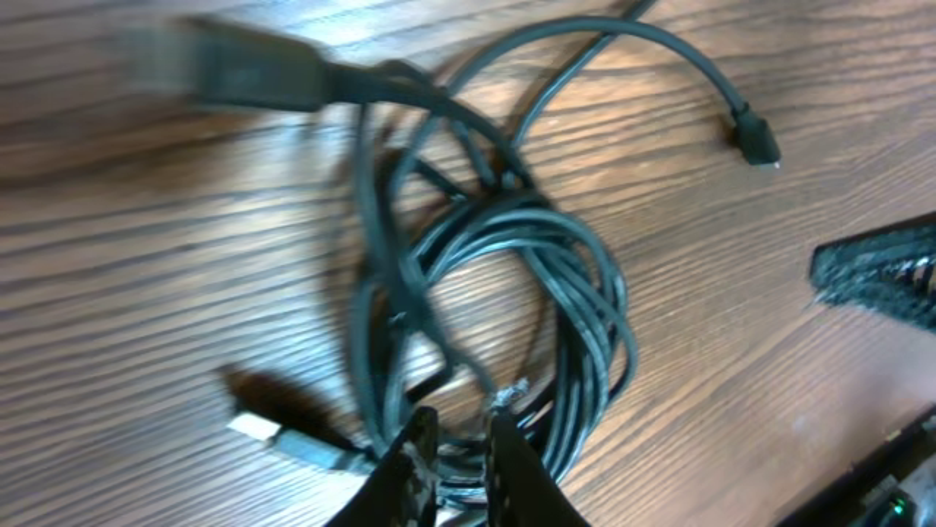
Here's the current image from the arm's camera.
Fingertips to the small plug at column 755, row 139: how far? No need to be exact.
17 cm
